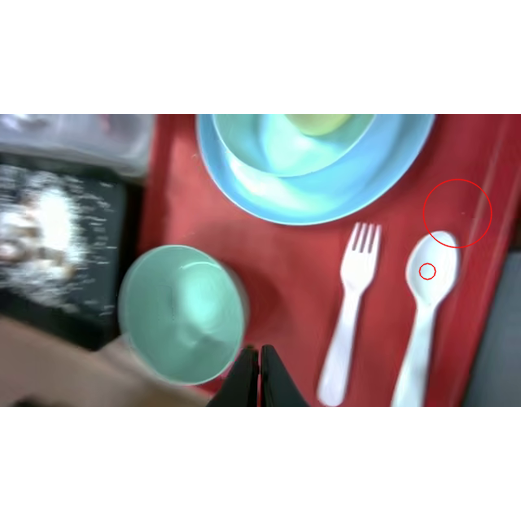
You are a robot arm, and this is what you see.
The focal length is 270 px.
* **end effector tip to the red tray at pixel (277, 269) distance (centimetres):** 15.0
